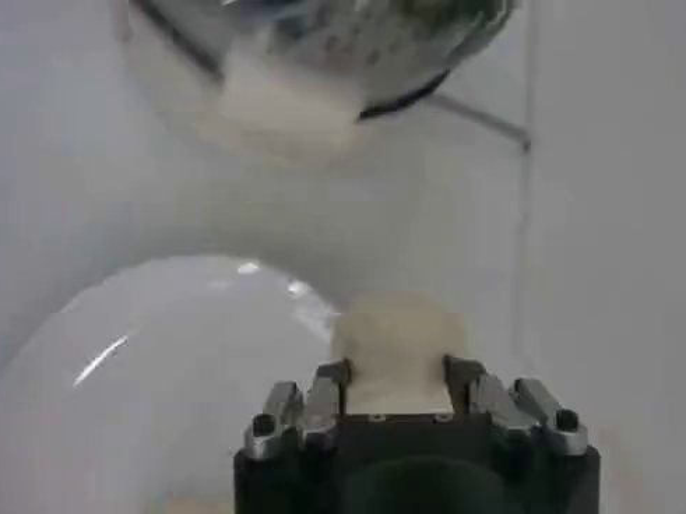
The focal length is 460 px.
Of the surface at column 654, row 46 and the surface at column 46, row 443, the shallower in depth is the surface at column 46, row 443.
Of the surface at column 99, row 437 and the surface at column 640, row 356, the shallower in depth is the surface at column 99, row 437.
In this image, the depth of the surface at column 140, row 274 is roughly 15.3 in.
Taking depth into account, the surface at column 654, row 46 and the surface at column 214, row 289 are 30.4 in apart.
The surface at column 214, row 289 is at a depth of 16.3 in.
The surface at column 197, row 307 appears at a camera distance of 16.1 in.
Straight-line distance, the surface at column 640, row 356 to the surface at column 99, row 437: 25.6 in.
